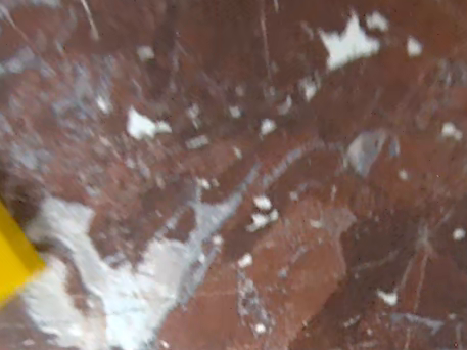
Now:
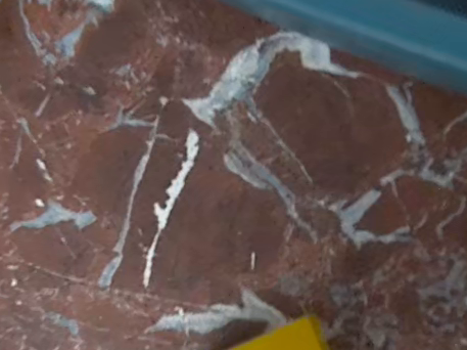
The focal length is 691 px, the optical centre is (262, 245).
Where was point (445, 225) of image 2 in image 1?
[62, 40]
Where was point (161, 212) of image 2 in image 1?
out of view
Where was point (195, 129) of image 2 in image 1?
out of view
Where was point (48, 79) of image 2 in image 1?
out of view
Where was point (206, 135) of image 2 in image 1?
out of view
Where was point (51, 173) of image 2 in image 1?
out of view
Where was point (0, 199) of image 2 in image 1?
out of view
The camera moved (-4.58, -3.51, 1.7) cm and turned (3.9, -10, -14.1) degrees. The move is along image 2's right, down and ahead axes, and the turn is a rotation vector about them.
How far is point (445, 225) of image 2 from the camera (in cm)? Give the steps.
Same point in image 1: (62, 40)
Lens distortion: small, but non-square pixels can throw off triangulation
Depth ≈ 14.7 cm
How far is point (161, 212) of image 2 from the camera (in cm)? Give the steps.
Same point in image 1: out of view, so can't triangulate
Depth ≈ 16.1 cm
